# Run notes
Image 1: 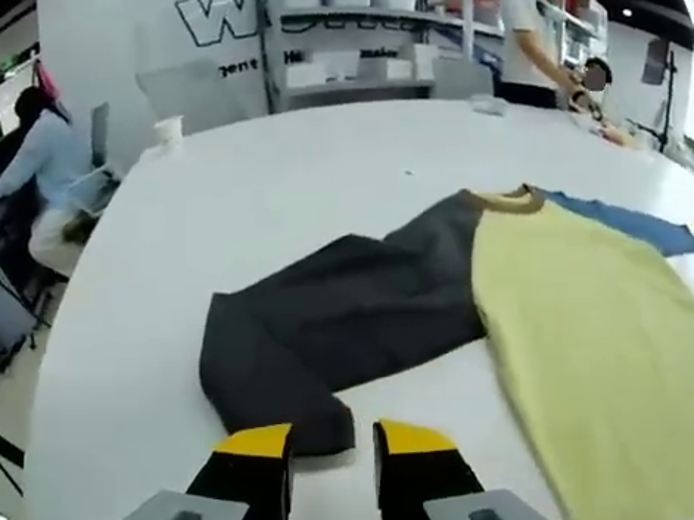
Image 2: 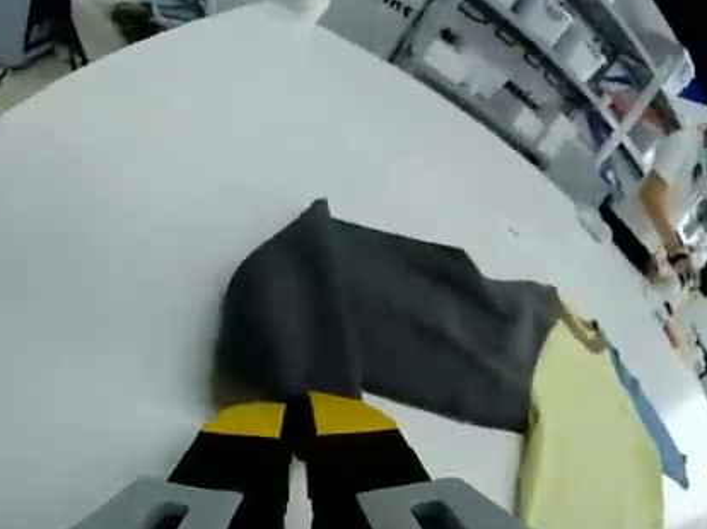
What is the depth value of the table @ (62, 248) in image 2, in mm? Around 122 millimeters.
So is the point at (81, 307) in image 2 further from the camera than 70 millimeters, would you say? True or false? true
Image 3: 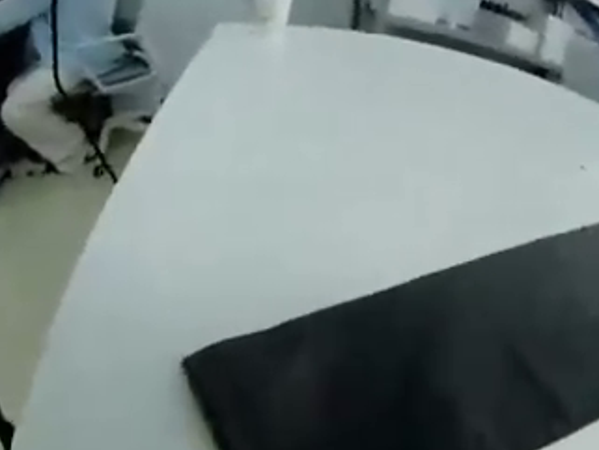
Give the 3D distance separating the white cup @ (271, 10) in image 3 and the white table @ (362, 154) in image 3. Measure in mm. About 494 millimeters.
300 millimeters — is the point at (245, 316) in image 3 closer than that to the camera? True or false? true
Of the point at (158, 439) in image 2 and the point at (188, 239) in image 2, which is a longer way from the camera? The point at (188, 239) in image 2, I'd say.
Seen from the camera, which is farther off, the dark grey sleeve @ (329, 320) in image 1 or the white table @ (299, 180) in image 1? The white table sits farther back.
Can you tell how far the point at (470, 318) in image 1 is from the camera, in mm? Approximately 213 millimeters.
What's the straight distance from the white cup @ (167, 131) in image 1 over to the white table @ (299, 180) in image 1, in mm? They're about 443 millimeters apart.
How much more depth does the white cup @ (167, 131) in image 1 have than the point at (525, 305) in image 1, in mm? 387 millimeters more distance.
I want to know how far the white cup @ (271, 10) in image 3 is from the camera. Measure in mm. I'd say 661 millimeters.
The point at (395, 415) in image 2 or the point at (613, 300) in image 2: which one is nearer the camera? The point at (395, 415) in image 2, by the look of it.
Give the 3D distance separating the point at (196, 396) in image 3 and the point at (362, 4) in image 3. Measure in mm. Approximately 2495 millimeters.
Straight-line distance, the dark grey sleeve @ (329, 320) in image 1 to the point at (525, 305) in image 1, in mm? Best guess: 157 millimeters.
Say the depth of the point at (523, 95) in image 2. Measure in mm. Somewhere near 2375 millimeters.
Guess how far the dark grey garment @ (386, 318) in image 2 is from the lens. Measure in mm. It's 192 millimeters away.
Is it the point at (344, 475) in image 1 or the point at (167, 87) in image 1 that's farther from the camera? The point at (167, 87) in image 1, by depth.
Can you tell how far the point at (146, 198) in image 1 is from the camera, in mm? About 442 millimeters from the camera.
